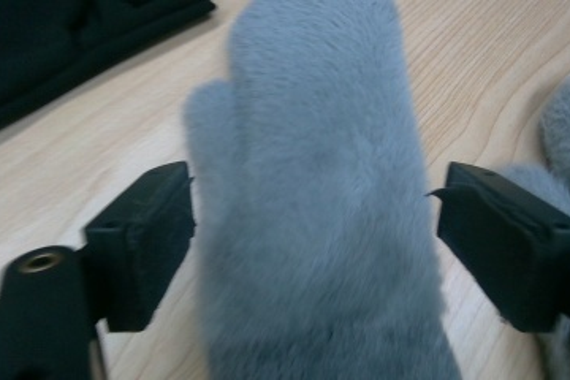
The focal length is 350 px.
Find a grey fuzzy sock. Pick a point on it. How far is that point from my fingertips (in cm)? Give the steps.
Where the fingertips would meet: at (323, 196), depth ≈ 11.2 cm
Grey fuzzy sock: at (322, 306), depth ≈ 12.3 cm
Ahead = object depth - fingertip depth = 12.3 - 11.2 = 1.1 cm
Right of the fingertips ≈ 0.1 cm
Down from the fingertips ≈ 4.0 cm
Distance = √(ahead² + right² + down²) = √(1.1² + 0.1² + 4.0²) = 4.1 cm
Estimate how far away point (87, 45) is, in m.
0.159
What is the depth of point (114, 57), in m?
0.165
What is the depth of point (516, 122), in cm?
17.7
